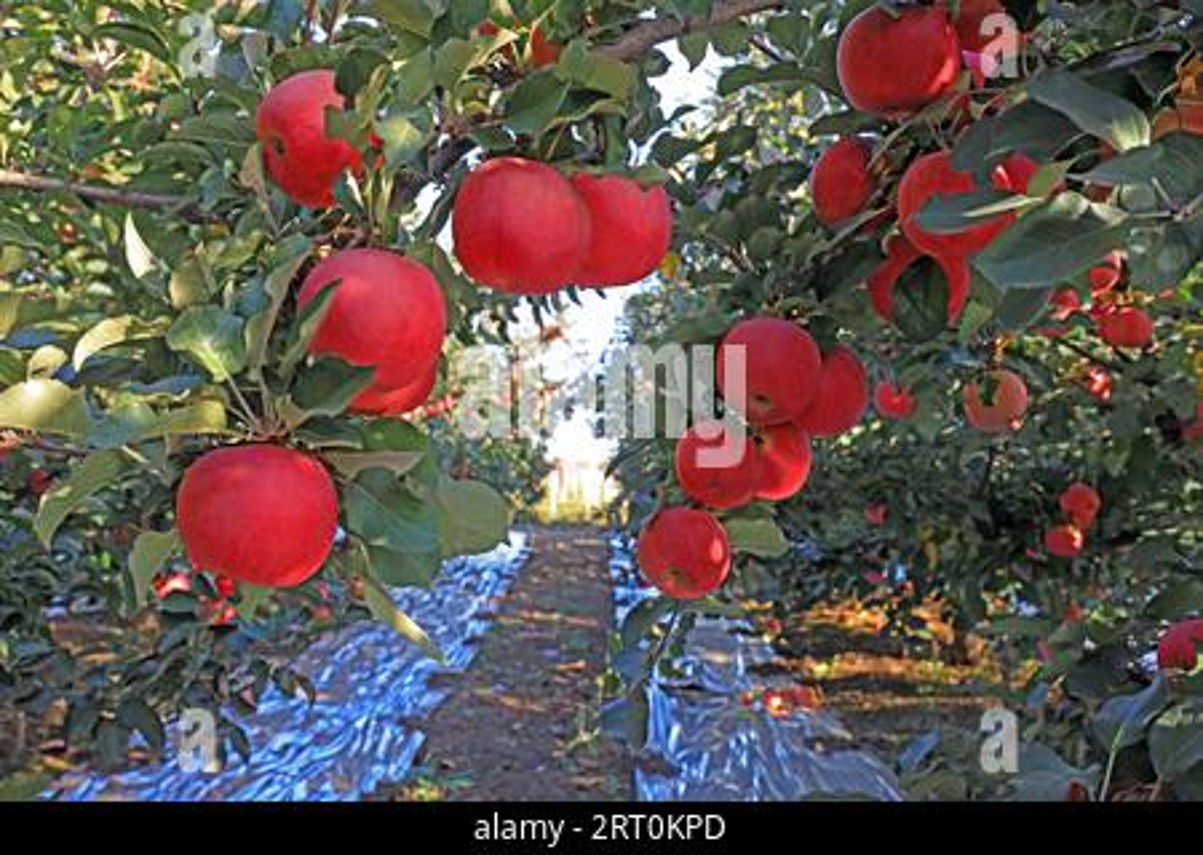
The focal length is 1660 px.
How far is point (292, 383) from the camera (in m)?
0.91
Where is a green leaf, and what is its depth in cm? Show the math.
Position in the image: (1051, 244)
Opposite edges: (982, 273), (1121, 215)
Size in pixels = √((1121 − 982)² + (273 − 215)²) = 151 px
True size ≈ 8.3 cm
Depth = focal length × true size / size in pixels = 1660 × 8.3 / 151 = 91.2 cm
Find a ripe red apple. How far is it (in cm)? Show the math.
Position in the image: (257, 514)
Opposite edges: (177, 500), (335, 527)
Size in pixels = √((335 − 177)² + (527 − 500)²) = 160 px
True size ≈ 8.7 cm
Depth = focal length × true size / size in pixels = 1660 × 8.7 / 160 = 90.3 cm
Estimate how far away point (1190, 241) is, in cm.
91.6
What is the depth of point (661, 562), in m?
1.37
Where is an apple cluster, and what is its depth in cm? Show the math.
Position in the image: (752, 444)
Opposite edges: (658, 586), (816, 346)
Size in pixels = √((816 − 658)² + (586 − 346)²) = 287 px
True size ≈ 22.5 cm
Depth = focal length × true size / size in pixels = 1660 × 22.5 / 287 = 130.1 cm
